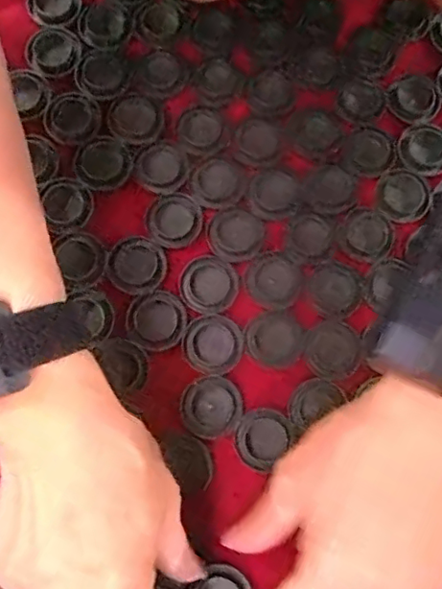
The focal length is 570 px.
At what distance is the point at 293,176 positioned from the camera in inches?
13.35

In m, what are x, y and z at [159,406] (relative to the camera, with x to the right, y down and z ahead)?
(-0.033, 0.060, 0.305)

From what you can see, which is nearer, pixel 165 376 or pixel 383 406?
pixel 383 406

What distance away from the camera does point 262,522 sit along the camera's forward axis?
0.856 feet

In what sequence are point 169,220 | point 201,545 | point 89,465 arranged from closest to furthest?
point 89,465, point 201,545, point 169,220

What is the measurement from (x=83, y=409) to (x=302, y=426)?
130 millimetres

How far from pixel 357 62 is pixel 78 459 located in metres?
0.29

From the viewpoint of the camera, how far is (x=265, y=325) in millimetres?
320

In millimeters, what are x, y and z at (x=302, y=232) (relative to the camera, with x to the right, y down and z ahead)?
(48, -36, 333)

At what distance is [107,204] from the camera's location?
325 mm

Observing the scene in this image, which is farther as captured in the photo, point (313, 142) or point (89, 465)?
point (313, 142)

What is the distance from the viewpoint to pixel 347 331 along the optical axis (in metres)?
0.32

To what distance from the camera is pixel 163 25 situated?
0.35m

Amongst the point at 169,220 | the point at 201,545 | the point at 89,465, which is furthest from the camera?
the point at 169,220

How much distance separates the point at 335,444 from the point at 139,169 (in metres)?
0.19

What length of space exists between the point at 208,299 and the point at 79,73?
0.16 m

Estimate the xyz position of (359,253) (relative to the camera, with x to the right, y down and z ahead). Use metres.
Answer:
(0.080, -0.024, 0.331)

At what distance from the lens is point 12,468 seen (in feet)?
0.73

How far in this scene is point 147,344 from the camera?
311mm

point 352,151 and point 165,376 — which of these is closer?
point 165,376

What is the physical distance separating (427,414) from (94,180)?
0.22 metres

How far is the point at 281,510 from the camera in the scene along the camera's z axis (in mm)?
252

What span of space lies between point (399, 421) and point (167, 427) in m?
0.13
